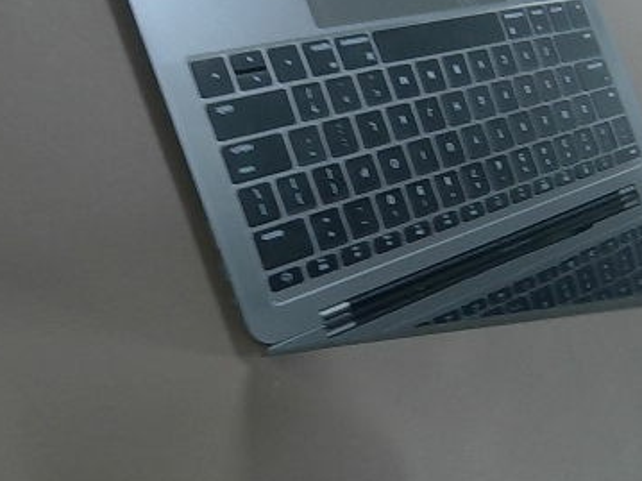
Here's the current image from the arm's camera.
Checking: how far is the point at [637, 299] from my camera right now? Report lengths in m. 0.192 meters
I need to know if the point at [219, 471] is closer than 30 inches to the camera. yes
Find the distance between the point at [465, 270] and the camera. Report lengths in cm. 39.0 centimeters
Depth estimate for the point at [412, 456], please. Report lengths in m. 0.359 meters
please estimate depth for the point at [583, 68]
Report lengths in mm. 480 millimeters
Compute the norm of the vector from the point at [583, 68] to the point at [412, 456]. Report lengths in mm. 254 millimeters
